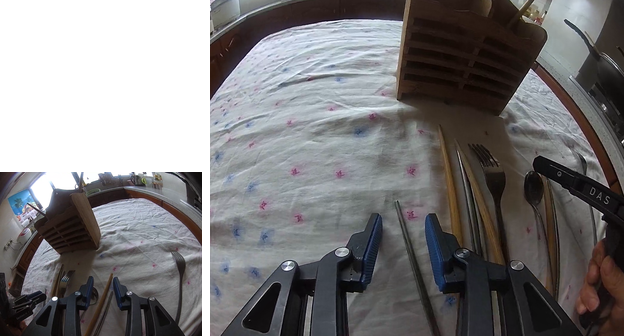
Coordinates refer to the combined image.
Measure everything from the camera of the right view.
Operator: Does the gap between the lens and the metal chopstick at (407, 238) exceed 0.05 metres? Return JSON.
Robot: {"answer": true}
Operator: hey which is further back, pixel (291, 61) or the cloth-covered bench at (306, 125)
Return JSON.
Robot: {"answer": "pixel (291, 61)"}
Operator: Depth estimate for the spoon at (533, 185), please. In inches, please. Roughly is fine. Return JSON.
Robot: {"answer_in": 6}
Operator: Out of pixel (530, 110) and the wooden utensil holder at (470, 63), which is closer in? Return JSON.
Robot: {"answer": "wooden utensil holder at (470, 63)"}
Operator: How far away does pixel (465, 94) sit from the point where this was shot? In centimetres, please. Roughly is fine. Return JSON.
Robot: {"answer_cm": 20}
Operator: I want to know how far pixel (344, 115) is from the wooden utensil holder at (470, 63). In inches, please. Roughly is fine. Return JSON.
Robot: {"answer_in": 5}
